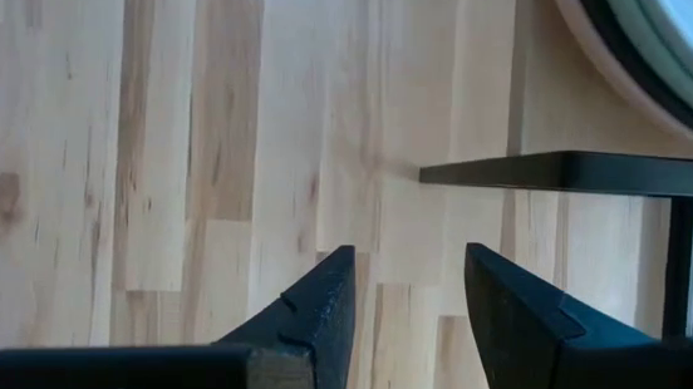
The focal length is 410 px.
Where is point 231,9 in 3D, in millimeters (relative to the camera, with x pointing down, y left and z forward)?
(-124, 76, 276)

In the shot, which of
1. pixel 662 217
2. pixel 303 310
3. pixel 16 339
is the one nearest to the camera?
pixel 303 310

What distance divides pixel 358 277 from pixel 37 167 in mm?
220

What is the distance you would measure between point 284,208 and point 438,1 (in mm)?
183

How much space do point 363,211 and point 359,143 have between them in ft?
0.156

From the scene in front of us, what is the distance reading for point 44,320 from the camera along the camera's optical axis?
0.275 metres

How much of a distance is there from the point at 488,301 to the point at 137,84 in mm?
269

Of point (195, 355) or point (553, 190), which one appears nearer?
point (195, 355)

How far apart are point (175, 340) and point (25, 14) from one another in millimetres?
229

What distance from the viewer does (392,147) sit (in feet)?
0.939

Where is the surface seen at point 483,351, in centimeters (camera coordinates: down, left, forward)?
(3.5, -3.1, 8.9)

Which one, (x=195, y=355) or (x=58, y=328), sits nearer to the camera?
(x=195, y=355)

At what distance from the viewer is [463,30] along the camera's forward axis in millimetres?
287

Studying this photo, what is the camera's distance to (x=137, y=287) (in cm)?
27.8

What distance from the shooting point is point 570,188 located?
0.109 metres

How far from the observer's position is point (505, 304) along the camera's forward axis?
0.077m

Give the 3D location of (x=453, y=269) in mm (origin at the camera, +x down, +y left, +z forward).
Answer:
(54, -79, 292)

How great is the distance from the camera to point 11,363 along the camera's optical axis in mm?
37

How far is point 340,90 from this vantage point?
28.2 centimetres

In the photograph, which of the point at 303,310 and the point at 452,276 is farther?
the point at 452,276

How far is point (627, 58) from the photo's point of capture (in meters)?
0.109

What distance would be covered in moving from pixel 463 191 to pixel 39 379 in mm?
278

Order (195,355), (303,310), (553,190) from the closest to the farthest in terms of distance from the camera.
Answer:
(195,355) → (303,310) → (553,190)
